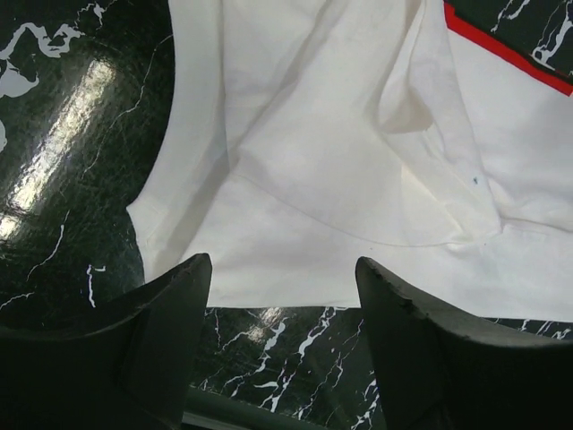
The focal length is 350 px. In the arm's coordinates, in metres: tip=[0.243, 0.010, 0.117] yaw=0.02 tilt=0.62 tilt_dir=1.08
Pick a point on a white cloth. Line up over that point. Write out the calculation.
White cloth: pixel (385, 141)
Going straight down, the gripper lands at: (236, 201)
Gap right in the image ≈ 0.110 m
Gap up in the image ≈ 0.039 m
Image right, in the arm's axes = (cos(yaw), sin(yaw)) = (cos(0.02), sin(0.02)) = (1.000, 0.020)
Image up, in the arm's axes = (-sin(yaw), cos(yaw)) = (-0.020, 1.000)
Move = gap right · image right + gap up · image up = 0.110 · (1.000, 0.020) + 0.039 · (-0.020, 1.000) = (0.109, 0.041) m
Goal = tip + move = (0.243, 0.010) + (0.109, 0.041) = (0.352, 0.051) m
Length of the move = √(0.109² + 0.041²) = 0.116 m
Lined up before moving (within 0.02 m)? 0.116 ≥ 0.02, so no
